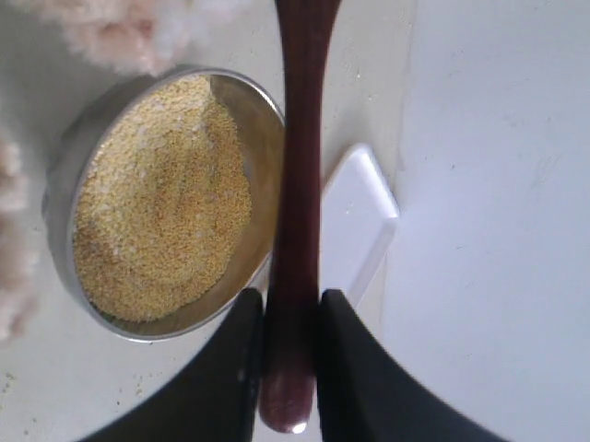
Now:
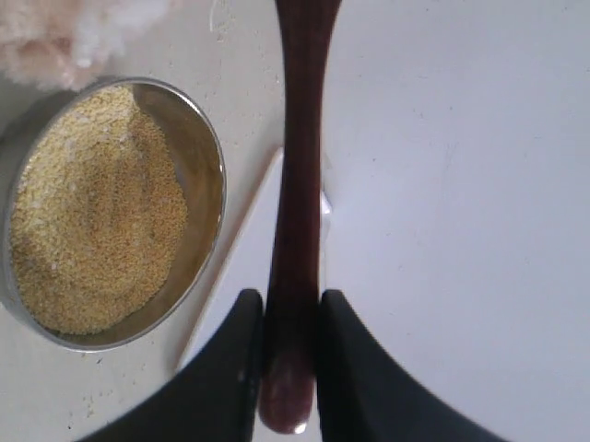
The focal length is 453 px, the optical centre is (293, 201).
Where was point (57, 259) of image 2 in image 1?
[120, 245]
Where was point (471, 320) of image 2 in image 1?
[541, 352]
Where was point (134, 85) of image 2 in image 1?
[211, 75]
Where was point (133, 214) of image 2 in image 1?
[198, 204]
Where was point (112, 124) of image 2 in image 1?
[186, 113]
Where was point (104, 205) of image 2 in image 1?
[171, 194]
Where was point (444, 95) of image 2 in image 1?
[543, 104]
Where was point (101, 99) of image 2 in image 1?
[178, 88]
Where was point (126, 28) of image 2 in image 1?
[210, 13]
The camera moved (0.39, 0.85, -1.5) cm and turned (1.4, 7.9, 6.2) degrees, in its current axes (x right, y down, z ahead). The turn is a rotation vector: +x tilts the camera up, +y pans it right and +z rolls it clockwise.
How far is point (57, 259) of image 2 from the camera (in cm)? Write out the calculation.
Match in image 1: (120, 245)
Lens distortion: small
Corrected for the turn = (120, 245) rotated by (-1.4, -7.9, -6.2) degrees = (50, 283)
Parallax in y = 283 - 259 = 24 px
Pixels from centre = 283 - 201 = 82 px
Depth = (focal length · move down - pixels from centre · move ahead) / parallax = (453 · 0.85 - 82 · (-1.5)) / 24 = (385.05 - (-123)) / 24 = 508.05 / 24 = 21.2 cm
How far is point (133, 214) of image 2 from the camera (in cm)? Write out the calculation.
Match in image 1: (198, 204)
Lens distortion: small
Corrected for the turn = (198, 204) rotated by (-1.4, -7.9, -6.2) degrees = (132, 230)
Parallax in y = 230 - 214 = 16 px
Pixels from centre = 230 - 201 = 29 px
Depth = (focal length · move down - pixels from centre · move ahead) / parallax = (453 · 0.85 - 29 · (-1.5)) / 16 = (385.05 - (-43.5)) / 16 = 428.55 / 16 = 26.8 cm
